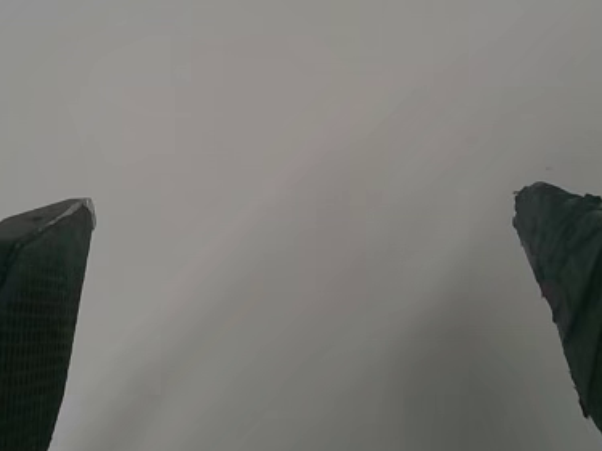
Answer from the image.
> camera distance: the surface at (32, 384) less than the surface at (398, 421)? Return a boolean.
true
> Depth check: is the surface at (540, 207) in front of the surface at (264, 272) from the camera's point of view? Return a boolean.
true
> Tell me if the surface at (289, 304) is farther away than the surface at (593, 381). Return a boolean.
true
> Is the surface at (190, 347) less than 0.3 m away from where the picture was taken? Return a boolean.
true
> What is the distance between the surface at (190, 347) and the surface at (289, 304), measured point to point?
about 0.025 m
